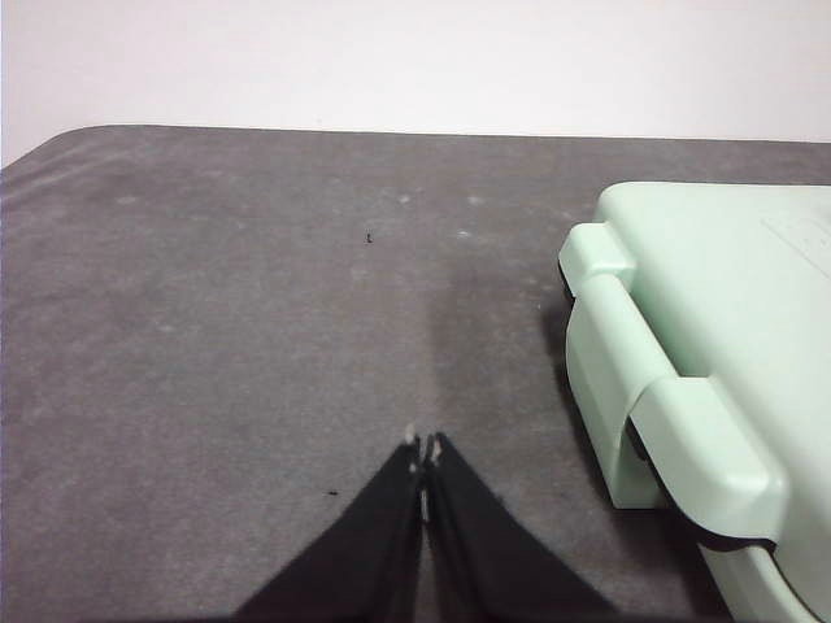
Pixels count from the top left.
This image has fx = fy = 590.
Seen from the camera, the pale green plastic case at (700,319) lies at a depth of 22.2 cm.
